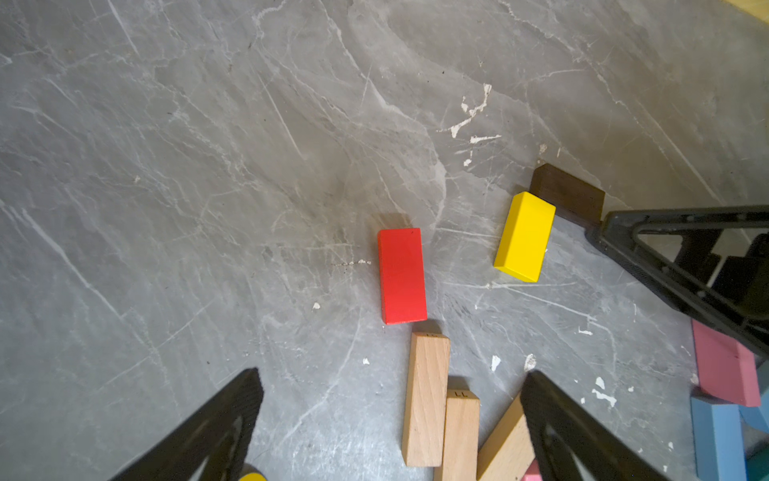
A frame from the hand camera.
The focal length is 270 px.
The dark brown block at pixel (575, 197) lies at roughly 22 centimetres from the camera.
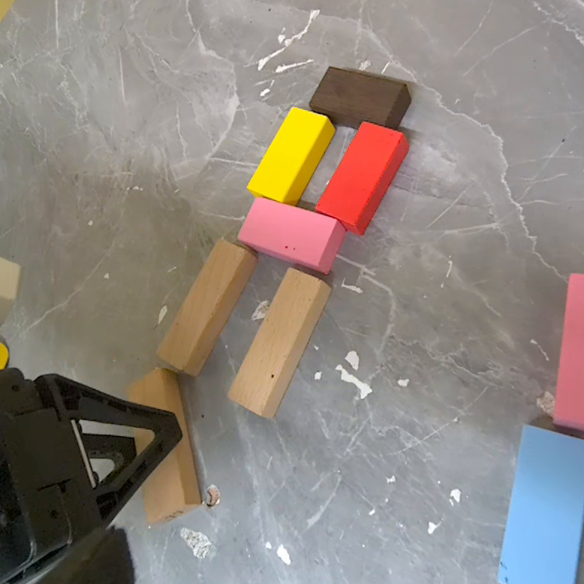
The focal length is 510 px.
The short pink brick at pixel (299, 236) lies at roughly 29 centimetres from the camera.
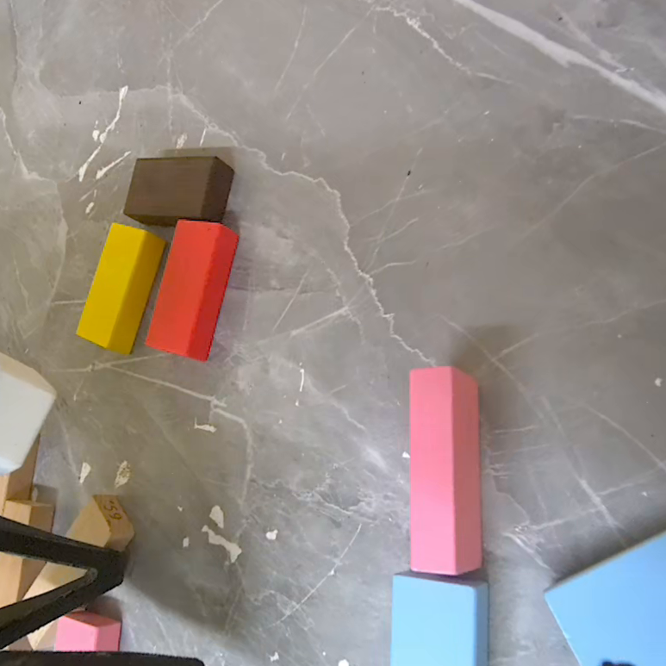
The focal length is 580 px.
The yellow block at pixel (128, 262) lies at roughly 30 centimetres from the camera.
